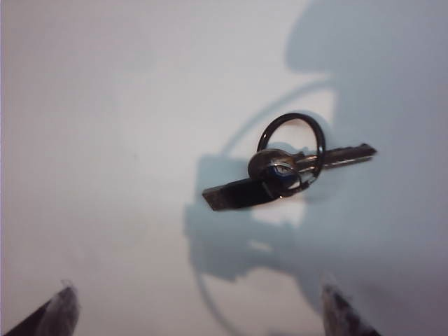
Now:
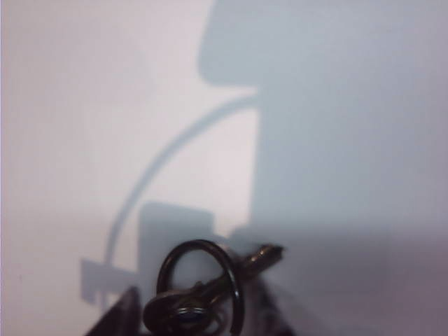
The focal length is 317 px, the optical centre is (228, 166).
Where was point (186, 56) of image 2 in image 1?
out of view
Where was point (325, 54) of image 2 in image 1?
out of view
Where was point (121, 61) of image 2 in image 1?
out of view
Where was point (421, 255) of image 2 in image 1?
out of view
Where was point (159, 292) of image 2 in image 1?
on the gripper
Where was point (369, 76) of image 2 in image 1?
out of view
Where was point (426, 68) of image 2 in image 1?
out of view
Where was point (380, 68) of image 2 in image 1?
out of view
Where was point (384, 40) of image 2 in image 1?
out of view
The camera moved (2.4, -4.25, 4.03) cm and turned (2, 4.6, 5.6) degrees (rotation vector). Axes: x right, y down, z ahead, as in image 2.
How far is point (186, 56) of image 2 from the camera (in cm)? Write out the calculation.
Same point in image 1: out of view, so can't triangulate
Estimated depth ≈ 10.0 cm
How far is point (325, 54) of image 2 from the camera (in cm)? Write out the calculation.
Same point in image 1: out of view, so can't triangulate
Estimated depth ≈ 8.6 cm
